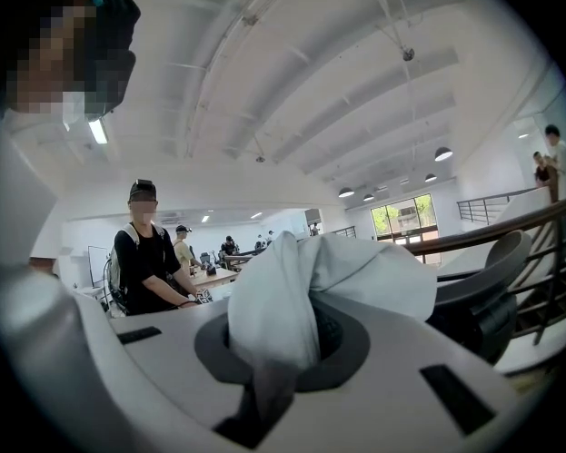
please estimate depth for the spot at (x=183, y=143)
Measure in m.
2.6

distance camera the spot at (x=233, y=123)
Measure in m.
2.5

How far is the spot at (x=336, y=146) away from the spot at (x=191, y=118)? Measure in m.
4.1

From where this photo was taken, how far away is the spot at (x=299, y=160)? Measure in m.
4.5

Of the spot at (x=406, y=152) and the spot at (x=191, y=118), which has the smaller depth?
spot at (x=191, y=118)

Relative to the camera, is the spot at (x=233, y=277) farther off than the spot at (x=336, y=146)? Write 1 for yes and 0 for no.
0

